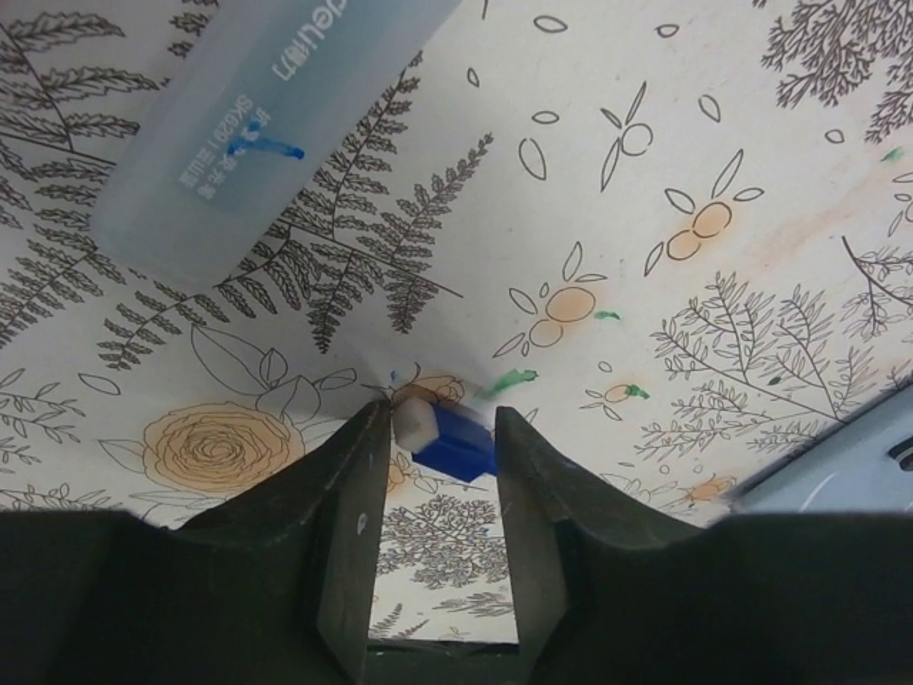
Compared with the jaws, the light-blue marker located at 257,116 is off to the left.
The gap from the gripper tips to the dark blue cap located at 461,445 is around 10 mm.
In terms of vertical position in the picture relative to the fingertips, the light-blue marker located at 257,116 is further up.
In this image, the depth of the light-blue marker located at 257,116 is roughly 78 mm.
